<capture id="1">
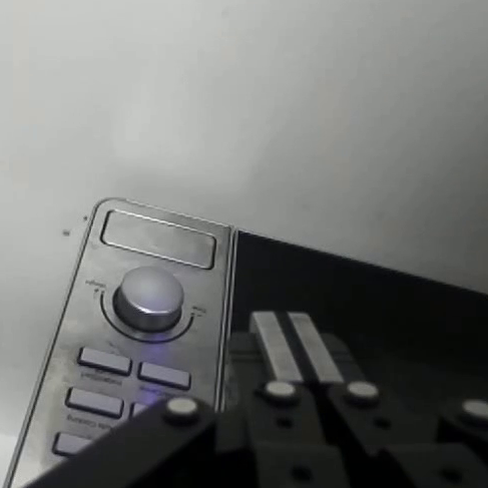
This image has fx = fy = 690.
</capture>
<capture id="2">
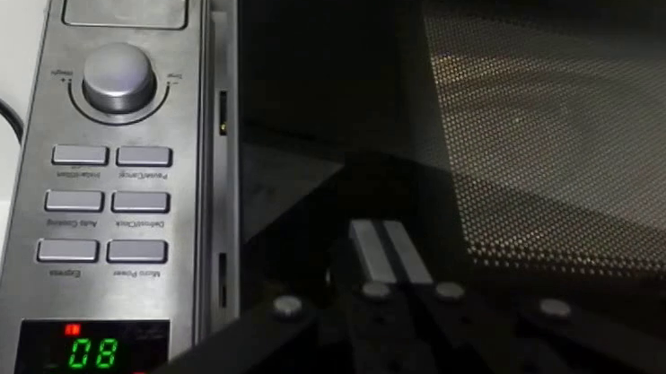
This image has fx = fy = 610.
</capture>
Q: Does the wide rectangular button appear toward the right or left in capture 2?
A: left
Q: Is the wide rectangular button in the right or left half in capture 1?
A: left
